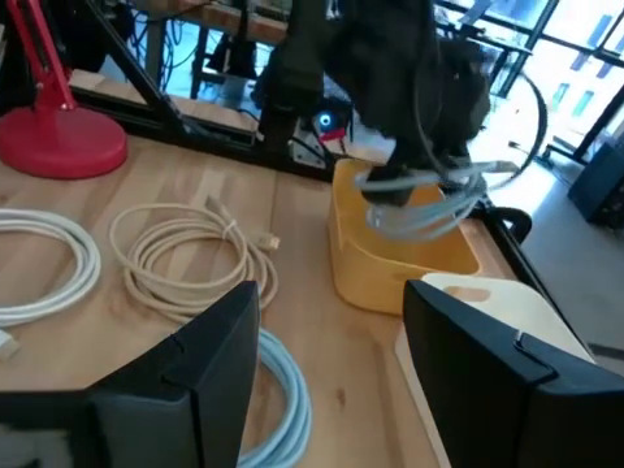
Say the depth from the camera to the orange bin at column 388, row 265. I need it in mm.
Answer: approx. 410 mm
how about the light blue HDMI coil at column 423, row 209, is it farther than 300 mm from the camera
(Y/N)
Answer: Y
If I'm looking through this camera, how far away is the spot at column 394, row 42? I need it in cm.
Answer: approx. 30.0 cm
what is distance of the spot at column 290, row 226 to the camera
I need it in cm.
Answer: approx. 53.9 cm
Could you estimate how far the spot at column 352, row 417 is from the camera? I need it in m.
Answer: approx. 0.346 m
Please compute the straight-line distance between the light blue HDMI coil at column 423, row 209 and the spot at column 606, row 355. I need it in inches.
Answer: approx. 79.1 in
